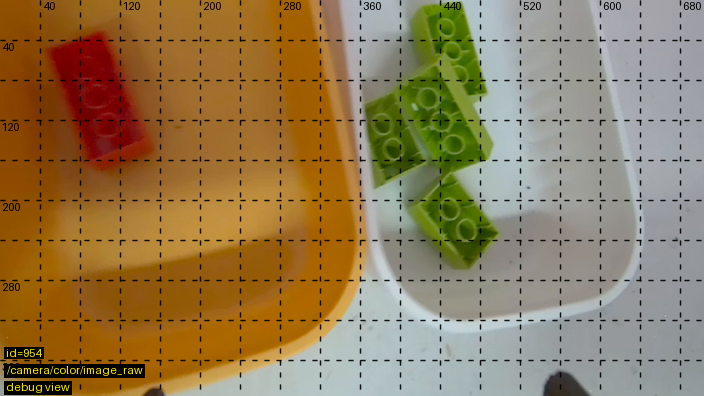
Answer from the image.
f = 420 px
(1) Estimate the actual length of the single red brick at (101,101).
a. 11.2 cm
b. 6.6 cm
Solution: b
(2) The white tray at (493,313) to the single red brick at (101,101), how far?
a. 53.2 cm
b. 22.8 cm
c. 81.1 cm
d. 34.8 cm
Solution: b
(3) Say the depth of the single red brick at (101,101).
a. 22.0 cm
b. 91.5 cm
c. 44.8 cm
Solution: a
